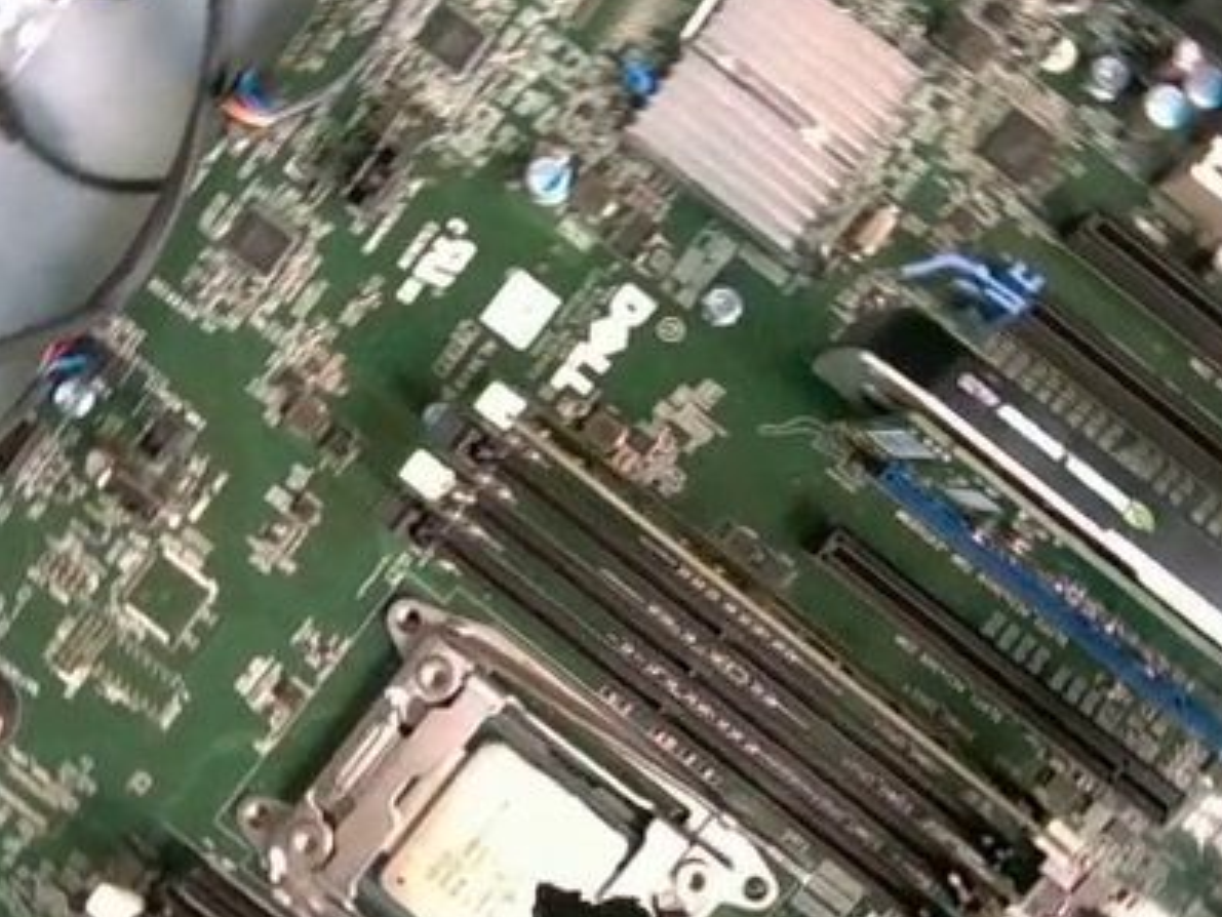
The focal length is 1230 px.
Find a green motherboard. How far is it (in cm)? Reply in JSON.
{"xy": [318, 380], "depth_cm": 26.8}
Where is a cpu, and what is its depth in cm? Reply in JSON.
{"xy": [503, 860], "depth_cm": 26.4}
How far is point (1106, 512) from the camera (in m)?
0.19
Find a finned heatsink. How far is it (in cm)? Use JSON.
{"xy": [774, 87], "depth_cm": 24.5}
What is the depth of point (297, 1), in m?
0.28
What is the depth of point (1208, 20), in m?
0.24
